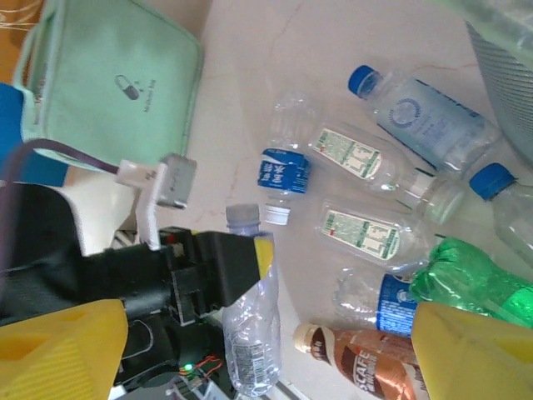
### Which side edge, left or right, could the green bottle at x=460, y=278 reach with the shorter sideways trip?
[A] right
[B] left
[A] right

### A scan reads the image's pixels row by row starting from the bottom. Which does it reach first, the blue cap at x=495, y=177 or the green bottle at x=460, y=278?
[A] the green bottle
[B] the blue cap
[A] the green bottle

